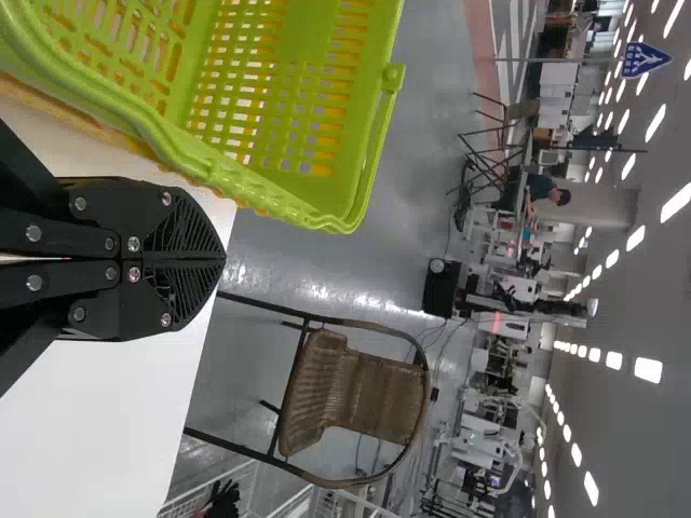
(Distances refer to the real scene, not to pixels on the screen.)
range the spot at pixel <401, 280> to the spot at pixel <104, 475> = 328 cm
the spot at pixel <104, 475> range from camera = 42 cm
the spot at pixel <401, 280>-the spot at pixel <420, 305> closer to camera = the spot at pixel <401, 280>
